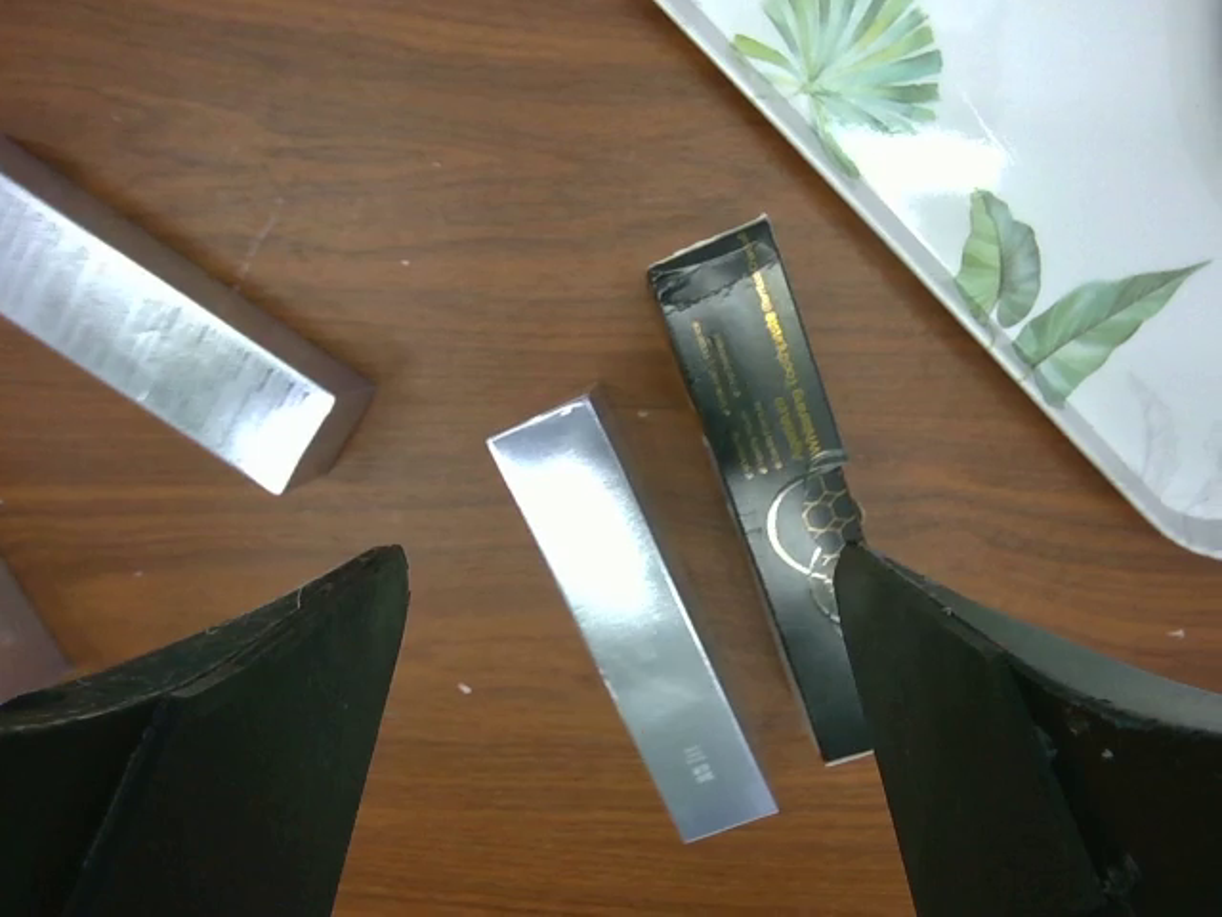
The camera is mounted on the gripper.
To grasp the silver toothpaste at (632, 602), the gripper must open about 37 mm.
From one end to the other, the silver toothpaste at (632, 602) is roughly 167 mm.
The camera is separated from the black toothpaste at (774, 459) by 244 mm.
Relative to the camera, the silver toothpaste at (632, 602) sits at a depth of 260 mm.
